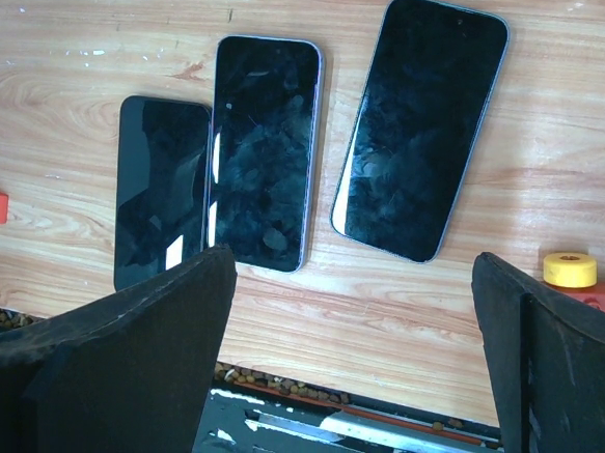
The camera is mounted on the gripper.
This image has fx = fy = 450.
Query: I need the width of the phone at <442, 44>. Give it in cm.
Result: 7.0 cm
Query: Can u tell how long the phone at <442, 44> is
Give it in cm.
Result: 14.5 cm or so.
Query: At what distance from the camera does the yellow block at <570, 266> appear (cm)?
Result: 23.4 cm.
